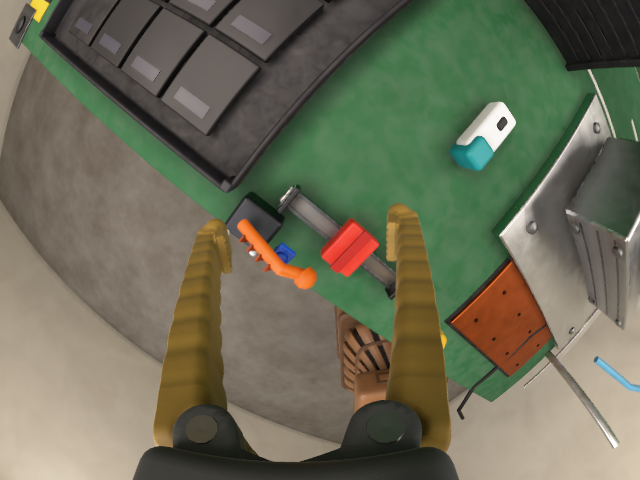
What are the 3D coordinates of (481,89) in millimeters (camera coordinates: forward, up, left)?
(374, 286, -307)

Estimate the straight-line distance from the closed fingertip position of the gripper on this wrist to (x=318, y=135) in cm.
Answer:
24.1

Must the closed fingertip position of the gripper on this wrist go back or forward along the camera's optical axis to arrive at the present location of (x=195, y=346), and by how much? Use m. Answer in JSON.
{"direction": "back", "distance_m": 0.148}

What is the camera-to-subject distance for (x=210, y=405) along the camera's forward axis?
57 millimetres

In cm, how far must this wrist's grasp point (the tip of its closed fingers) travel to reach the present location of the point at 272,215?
19.2

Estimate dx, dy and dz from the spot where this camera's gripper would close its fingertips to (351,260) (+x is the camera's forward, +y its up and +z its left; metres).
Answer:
(0.205, -0.042, -0.064)

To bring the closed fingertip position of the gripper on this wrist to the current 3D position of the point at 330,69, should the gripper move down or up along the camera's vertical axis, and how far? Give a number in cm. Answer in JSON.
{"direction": "up", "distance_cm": 24.0}

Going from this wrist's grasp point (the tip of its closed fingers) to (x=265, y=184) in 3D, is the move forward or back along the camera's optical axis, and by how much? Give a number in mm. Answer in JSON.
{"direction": "forward", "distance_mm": 203}

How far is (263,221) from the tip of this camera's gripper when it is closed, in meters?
0.194

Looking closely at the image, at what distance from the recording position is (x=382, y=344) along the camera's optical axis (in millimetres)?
1019

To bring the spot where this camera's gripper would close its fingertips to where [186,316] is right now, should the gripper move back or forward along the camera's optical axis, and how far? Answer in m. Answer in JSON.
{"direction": "back", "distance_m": 0.131}

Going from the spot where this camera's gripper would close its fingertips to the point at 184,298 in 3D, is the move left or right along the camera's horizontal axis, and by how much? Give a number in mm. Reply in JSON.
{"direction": "left", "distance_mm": 55}

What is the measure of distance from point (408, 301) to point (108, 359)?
2194mm

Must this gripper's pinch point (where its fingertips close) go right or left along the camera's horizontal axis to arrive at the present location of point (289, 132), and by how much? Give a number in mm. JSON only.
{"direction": "left", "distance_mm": 39}

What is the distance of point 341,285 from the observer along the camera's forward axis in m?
0.515

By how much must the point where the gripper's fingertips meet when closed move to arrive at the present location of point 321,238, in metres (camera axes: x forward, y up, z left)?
(0.243, -0.005, -0.014)

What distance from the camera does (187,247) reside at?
4.366 feet

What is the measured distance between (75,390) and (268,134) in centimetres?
199.4

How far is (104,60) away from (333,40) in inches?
18.25

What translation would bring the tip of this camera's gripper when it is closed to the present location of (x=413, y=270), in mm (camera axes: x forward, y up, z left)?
(-108, -23, -58)
